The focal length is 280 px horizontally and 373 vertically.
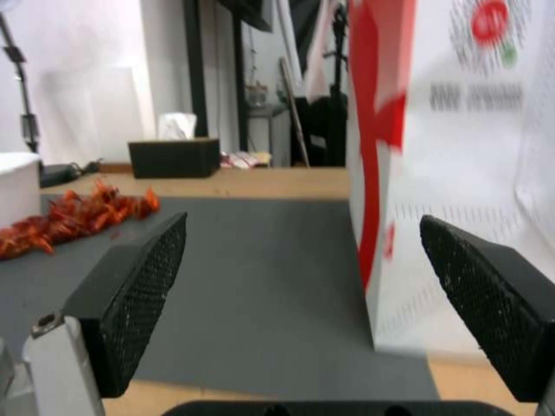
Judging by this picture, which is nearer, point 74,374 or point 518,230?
point 74,374

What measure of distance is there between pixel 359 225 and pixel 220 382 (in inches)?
7.11

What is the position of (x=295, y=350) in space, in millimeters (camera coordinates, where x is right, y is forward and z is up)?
(14, 247, -92)

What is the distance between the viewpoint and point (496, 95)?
183 mm

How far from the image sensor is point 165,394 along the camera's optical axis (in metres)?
0.22

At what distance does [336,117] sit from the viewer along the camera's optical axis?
2.12 m

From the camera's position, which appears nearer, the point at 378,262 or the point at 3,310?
the point at 378,262

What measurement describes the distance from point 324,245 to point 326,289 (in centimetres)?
9.2

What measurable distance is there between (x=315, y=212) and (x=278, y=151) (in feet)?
5.51

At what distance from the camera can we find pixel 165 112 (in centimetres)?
91.8

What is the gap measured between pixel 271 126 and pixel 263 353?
1.72 metres

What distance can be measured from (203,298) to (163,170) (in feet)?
1.75

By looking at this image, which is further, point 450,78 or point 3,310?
point 3,310

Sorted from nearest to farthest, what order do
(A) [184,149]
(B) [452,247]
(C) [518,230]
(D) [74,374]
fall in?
(D) [74,374] → (B) [452,247] → (C) [518,230] → (A) [184,149]

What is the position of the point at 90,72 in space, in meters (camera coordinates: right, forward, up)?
(-0.574, 0.843, 0.318)

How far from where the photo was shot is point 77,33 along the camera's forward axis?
32.23 inches

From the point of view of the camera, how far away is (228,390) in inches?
8.52

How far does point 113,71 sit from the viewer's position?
82.9 cm

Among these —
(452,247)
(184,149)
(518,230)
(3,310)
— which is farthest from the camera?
(184,149)

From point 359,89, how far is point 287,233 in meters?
0.22

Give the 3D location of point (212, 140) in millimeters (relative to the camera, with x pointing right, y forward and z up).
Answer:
(-181, 764, 145)

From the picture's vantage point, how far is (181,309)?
0.30 metres

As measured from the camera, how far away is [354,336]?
0.842ft
